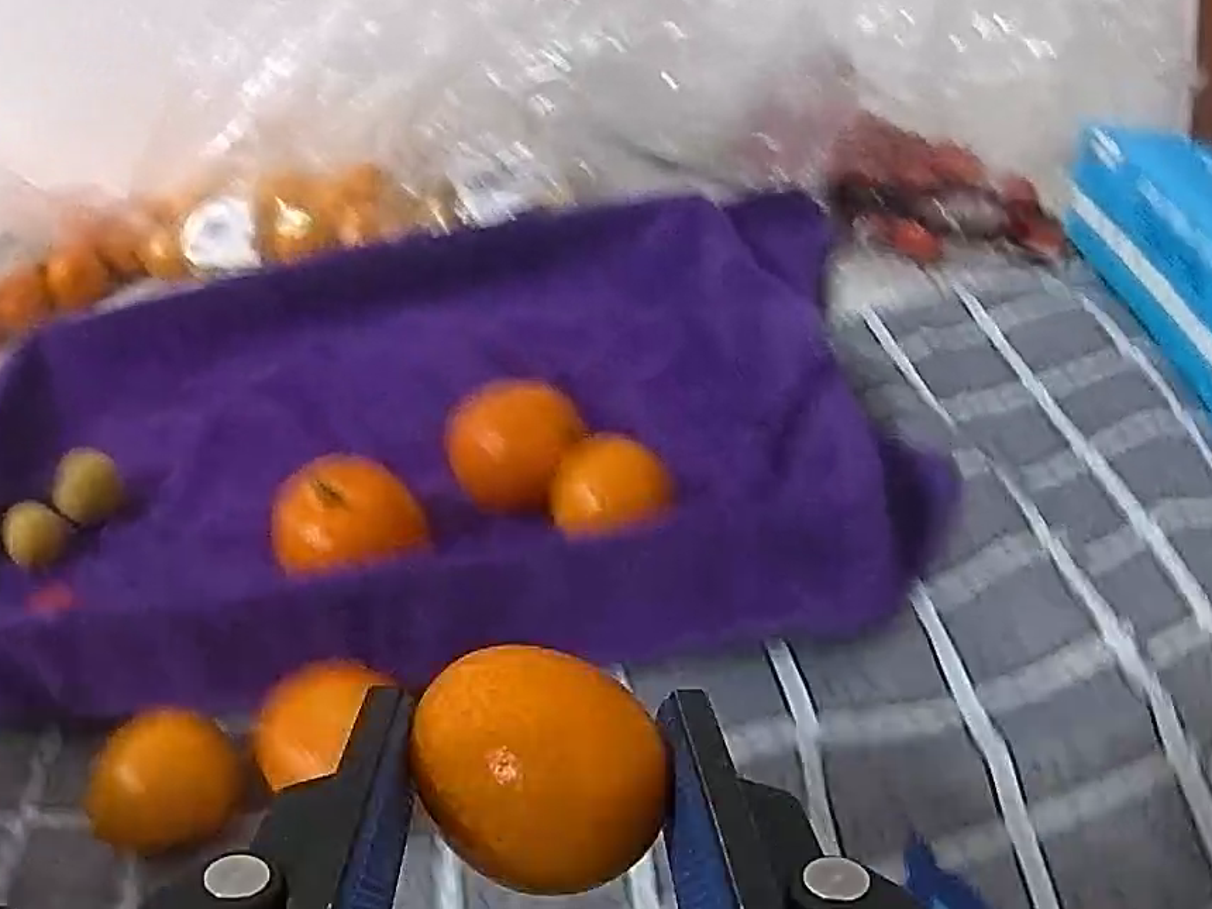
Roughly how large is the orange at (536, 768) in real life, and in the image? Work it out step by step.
Real size ≈ 2.9 cm
Opposite edges: (455, 850), (621, 685)
Size in the image = √((621 − 455)² + (850 − 685)²) = 234 px
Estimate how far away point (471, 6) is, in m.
0.400
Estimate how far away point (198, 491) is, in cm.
30.1
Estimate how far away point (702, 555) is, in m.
0.204
